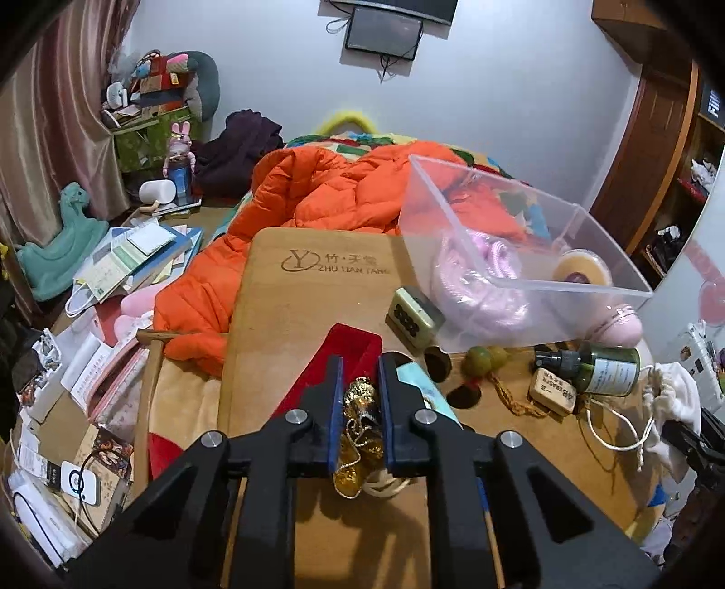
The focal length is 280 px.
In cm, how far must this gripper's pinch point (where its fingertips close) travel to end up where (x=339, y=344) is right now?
2.1

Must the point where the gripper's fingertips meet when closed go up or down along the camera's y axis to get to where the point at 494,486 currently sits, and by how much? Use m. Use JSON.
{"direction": "down", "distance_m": 0.017}

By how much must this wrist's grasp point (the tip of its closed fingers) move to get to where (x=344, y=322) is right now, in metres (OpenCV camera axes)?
(-0.012, -0.015, 0.051)

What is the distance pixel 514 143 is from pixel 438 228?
198.9 centimetres

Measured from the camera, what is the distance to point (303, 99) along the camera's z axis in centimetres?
134.1

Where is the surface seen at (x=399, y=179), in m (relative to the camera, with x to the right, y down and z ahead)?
(0.045, -0.139, 0.319)

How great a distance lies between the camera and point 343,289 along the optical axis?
20.1cm

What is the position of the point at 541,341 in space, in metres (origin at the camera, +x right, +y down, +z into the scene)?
(0.147, 0.040, 0.192)

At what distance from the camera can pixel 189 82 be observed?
1.02m

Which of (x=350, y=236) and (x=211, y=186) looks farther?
(x=211, y=186)

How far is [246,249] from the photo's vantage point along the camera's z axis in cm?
39.7

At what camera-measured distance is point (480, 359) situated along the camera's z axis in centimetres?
16.2

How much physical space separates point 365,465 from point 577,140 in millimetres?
2490

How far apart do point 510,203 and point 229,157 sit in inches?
31.56

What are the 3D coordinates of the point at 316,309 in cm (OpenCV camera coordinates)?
(-3.1, 1.1, 18.5)

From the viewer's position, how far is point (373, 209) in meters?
0.30

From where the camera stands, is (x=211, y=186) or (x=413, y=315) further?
(x=211, y=186)

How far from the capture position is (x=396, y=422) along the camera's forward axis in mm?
75

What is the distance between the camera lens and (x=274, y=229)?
0.23 m

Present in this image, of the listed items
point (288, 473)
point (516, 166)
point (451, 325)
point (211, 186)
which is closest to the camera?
point (288, 473)

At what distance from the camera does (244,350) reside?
15.5cm

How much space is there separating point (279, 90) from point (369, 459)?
1.80 meters

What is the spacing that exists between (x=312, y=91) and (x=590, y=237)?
164.5cm

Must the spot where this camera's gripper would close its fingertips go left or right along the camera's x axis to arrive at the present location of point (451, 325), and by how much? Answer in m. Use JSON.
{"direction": "right", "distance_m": 0.053}

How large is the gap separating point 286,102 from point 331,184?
145.8cm

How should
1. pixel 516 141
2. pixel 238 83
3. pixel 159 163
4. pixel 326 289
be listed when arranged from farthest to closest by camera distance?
pixel 516 141
pixel 238 83
pixel 159 163
pixel 326 289

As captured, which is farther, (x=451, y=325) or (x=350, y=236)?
(x=350, y=236)
